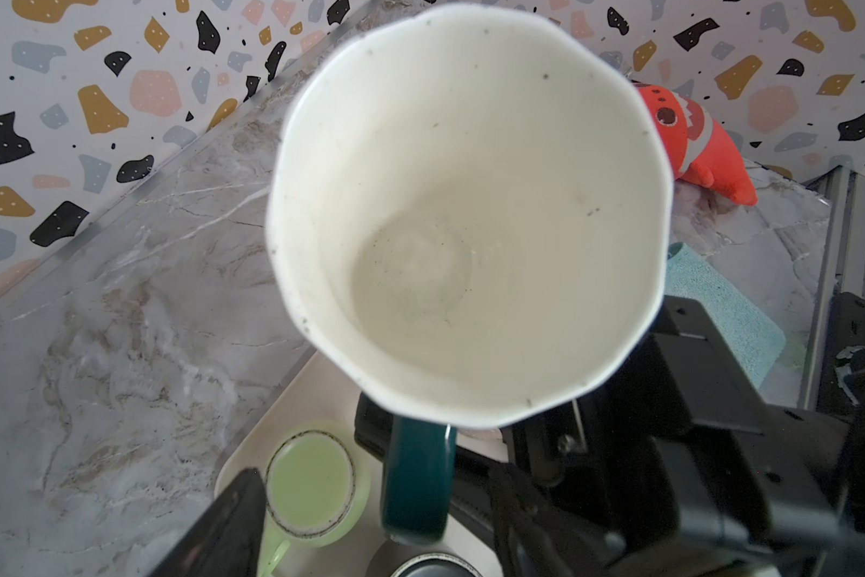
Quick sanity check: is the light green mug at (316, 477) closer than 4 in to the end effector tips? No.
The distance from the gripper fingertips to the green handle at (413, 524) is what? Approx. 1.1 cm.
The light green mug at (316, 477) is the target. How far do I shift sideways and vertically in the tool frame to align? 3.8 cm to the left and 11.8 cm down.
